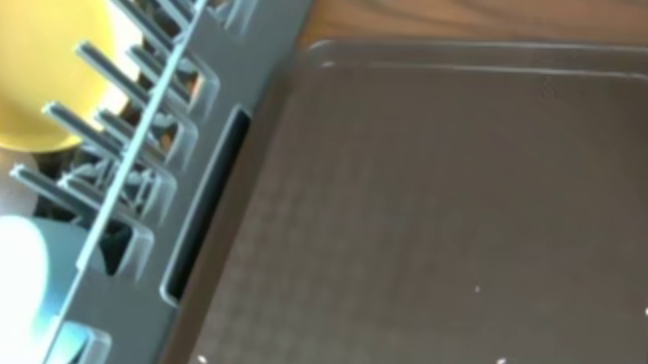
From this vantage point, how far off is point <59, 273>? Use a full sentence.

The distance between the camera and point <59, 273> comes out to 407 mm.

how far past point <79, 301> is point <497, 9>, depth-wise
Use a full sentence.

The distance from the camera to point <497, 9> minus the distance to point <79, 301> comes out to 82 mm.

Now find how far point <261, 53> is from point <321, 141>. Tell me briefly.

Point <321, 141> and point <261, 53> sit about 84 mm from each other.

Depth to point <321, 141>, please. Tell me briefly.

The range from the camera to point <321, 141> is 469 mm.

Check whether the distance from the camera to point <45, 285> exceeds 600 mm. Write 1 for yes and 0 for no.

0

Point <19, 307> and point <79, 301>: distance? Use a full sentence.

The actual distance between point <19, 307> and point <79, 301> is close to 46 mm.

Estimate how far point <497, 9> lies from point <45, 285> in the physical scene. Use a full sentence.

Taking depth into account, point <45, 285> and point <497, 9> are 354 mm apart.

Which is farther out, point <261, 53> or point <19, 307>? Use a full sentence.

Between point <261, 53> and point <19, 307>, the more distant from the lens is point <261, 53>.

